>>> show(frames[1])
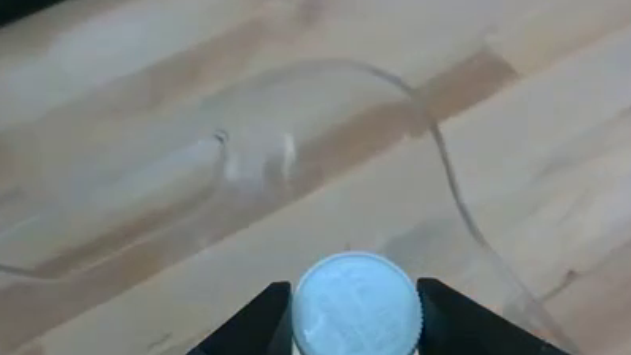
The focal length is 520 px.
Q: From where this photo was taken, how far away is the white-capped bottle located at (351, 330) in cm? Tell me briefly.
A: The camera is separated from the white-capped bottle located at (351, 330) by 9.2 cm.
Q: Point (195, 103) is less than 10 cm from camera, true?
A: no
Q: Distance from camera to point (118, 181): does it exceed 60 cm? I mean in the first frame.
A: no
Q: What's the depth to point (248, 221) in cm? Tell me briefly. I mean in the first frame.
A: The distance between the lens and point (248, 221) is 24.0 cm.
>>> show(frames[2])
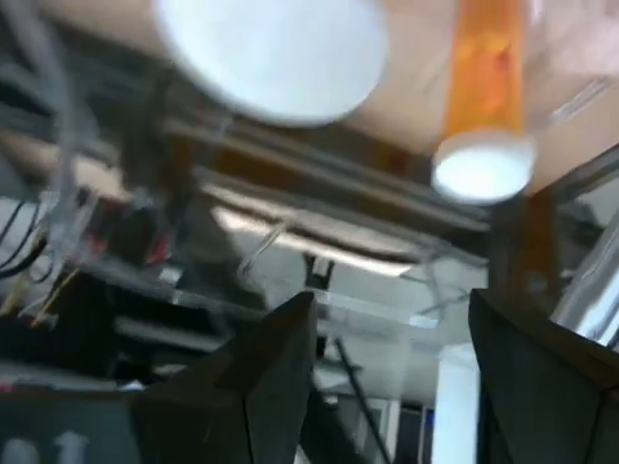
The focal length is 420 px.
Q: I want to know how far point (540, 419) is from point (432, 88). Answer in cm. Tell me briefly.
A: A straight line from point (540, 419) to point (432, 88) would be 14.0 cm long.
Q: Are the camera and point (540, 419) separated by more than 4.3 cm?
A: yes
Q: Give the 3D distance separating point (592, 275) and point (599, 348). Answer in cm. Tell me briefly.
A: Going straight from point (592, 275) to point (599, 348) covers 14.1 cm.
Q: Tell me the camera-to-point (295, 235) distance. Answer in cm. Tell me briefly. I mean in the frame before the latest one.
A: The camera sees point (295, 235) at a depth of 23.3 cm.
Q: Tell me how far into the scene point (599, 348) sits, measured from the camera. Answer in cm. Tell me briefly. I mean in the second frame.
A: Point (599, 348) lies at roughly 6.5 cm from the camera.
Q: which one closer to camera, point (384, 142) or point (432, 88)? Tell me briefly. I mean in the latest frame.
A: Weighing point (384, 142) against point (432, 88) for camera distance, the nearer is point (432, 88).
